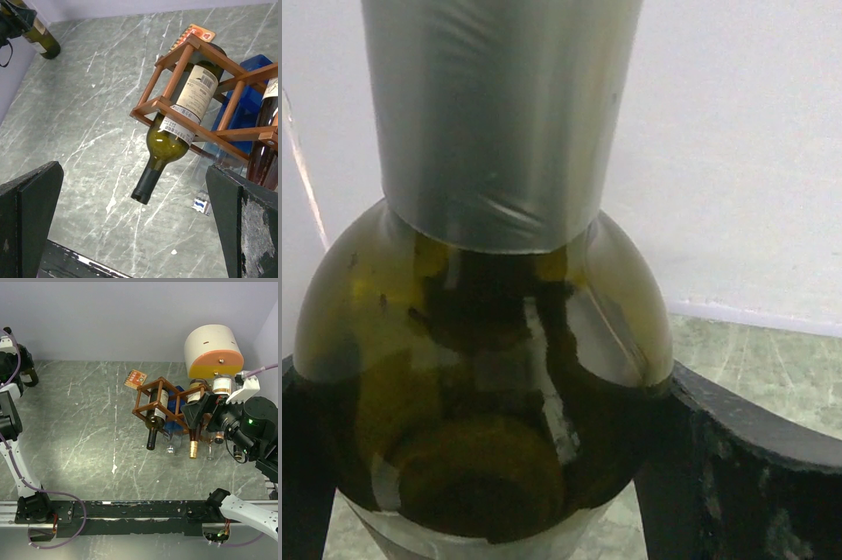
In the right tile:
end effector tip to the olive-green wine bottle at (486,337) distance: 7 cm.
